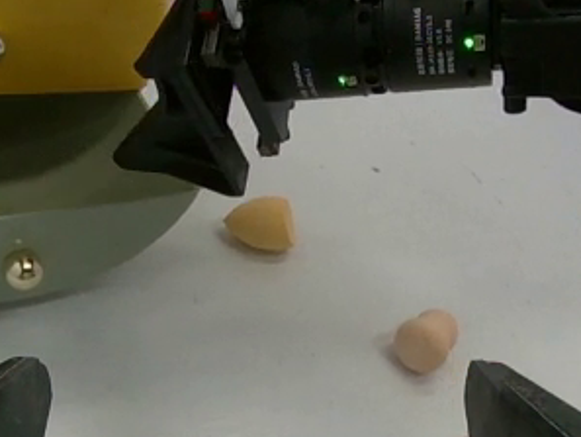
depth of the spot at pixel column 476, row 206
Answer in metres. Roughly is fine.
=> approximately 0.72 metres
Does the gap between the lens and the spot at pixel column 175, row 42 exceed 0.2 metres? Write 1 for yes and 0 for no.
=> 1
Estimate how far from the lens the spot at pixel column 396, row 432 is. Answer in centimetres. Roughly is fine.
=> approximately 50 centimetres
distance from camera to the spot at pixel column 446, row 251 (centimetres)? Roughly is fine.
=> approximately 66 centimetres
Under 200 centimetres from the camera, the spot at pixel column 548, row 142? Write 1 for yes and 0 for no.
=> 1
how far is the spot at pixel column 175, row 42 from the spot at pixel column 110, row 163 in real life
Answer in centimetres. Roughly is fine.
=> approximately 21 centimetres
